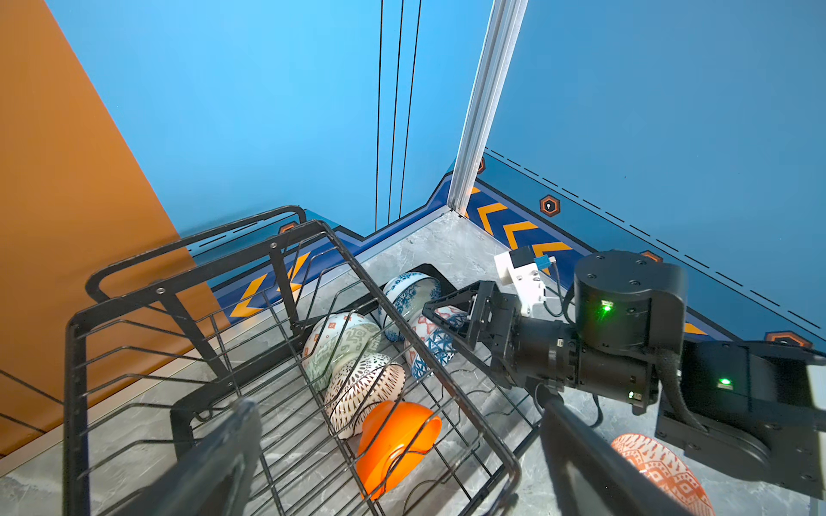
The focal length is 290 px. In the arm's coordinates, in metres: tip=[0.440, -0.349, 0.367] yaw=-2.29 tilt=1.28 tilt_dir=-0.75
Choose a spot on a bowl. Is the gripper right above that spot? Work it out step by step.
Bowl: at (385, 459)
Going straight down, the gripper lands: below the picture
Error right in the picture: about 0.010 m
Error up in the picture: about 0.048 m
Picture right, in the arm's axes = (cos(yaw), sin(yaw)) = (cos(-2.29), sin(-2.29)) = (-0.659, -0.752)
Picture up, in the arm's axes = (-sin(yaw), cos(yaw)) = (0.752, -0.659)
Move = error right * picture right + error up * picture up = 0.010 * (-0.659, -0.752) + 0.048 * (0.752, -0.659) = (0.030, -0.039) m
Goal = tip + move = (0.440, -0.349) + (0.030, -0.039) = (0.470, -0.388) m
Length of the move = sqrt(0.030^2 + (-0.039)^2) = 0.049 m
Lined up (within 0.02 m)? 0.049 >= 0.02, so no
